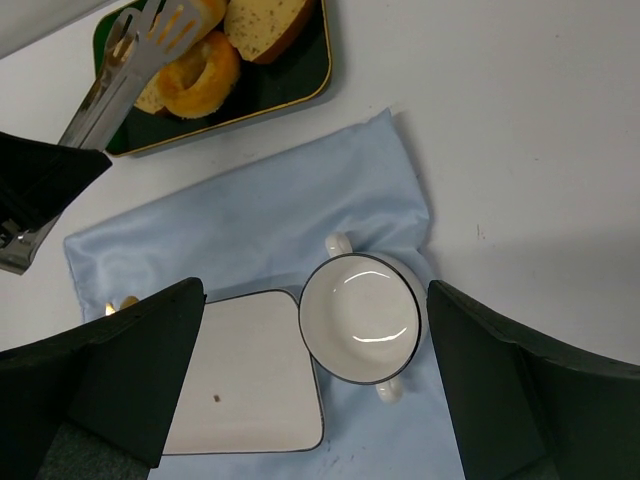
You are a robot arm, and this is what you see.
What's the as-the-crow-flies distance from pixel (341, 97) to the white cup located at (362, 318)?
21.3 cm
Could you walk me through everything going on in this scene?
A light blue cloth is spread on a white surface, with a white dark-rimmed rectangular dish and a round white bowl with two handles on it. Above the cloth, a dark green tray holds pieces of bread and a ring-shaped roll, with metal tongs reaching over it from the left. Dark gripper fingers come in from the lower left and lower right.
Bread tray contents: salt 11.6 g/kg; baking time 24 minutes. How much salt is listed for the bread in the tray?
The salt is listed as 11.6 g/kg.
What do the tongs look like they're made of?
They look like they're made of shiny metal with a silvery finish.
Where along the depth axis is pixel (235, 146), counting from the camera?
43.1 cm
Can you tell how far the white cup located at (362, 318) is from the camera?
35.9 cm
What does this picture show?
It shows a top-down view of a tabletop with a tray of bread, metal tongs, a blue cloth and white dishes, with dark gripper fingers at the edges.
